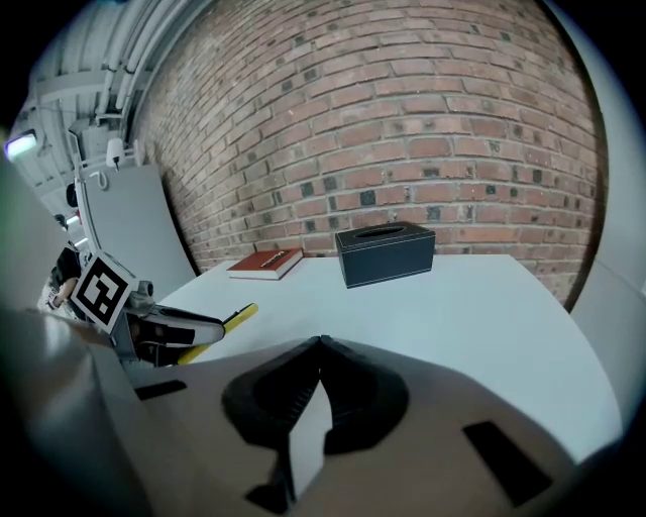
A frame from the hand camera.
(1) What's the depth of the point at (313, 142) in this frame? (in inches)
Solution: 14.6 inches
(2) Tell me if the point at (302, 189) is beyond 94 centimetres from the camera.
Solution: nope
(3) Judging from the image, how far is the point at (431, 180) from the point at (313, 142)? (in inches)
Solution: 13.1 inches
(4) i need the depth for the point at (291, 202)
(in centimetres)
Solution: 47.9 centimetres
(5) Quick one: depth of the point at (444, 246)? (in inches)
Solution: 14.3 inches
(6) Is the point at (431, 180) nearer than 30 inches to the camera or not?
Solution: yep
